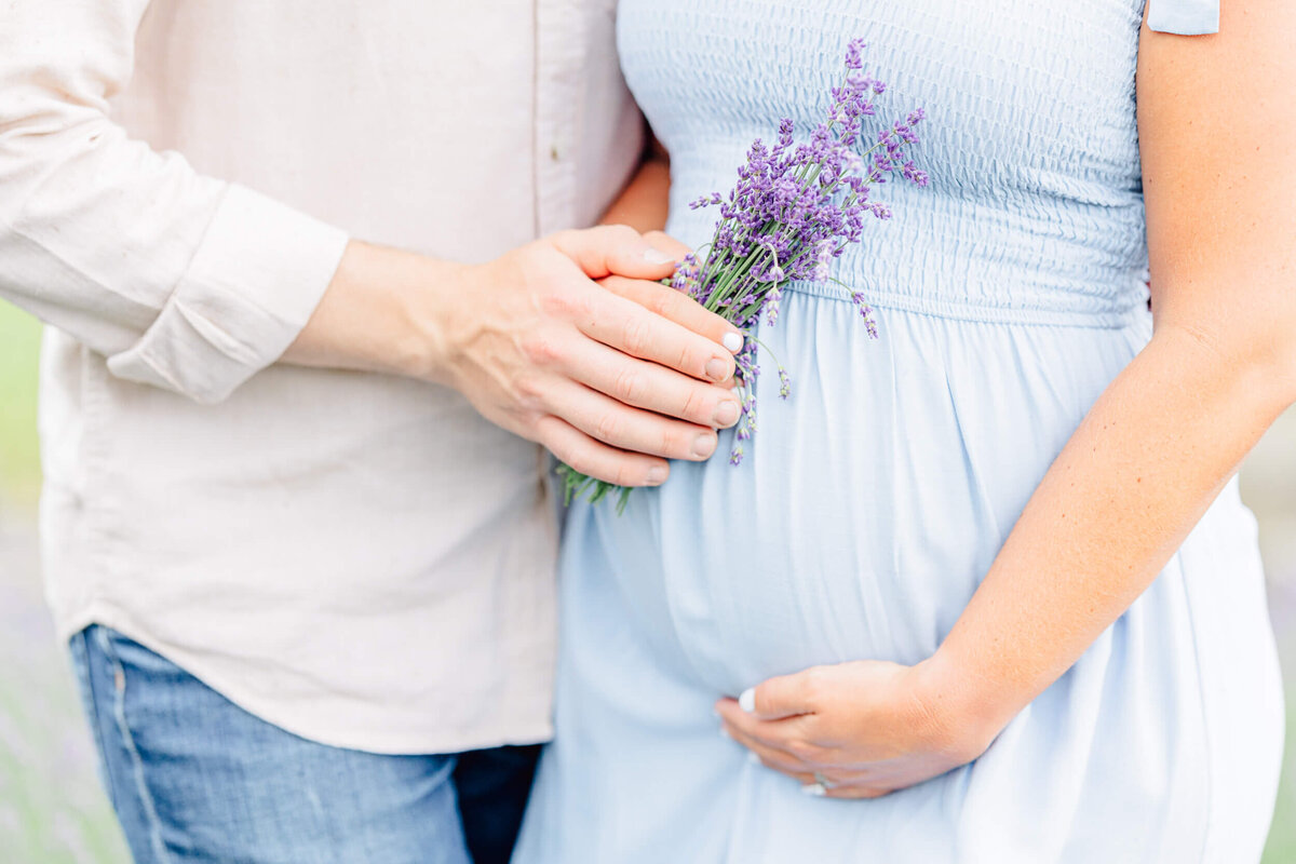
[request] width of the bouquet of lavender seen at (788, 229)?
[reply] Maybe 12 cm.
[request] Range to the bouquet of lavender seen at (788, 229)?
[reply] It's 82 cm away.
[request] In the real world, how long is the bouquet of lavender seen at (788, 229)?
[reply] I make the bouquet of lavender seen at (788, 229) about 29 cm.
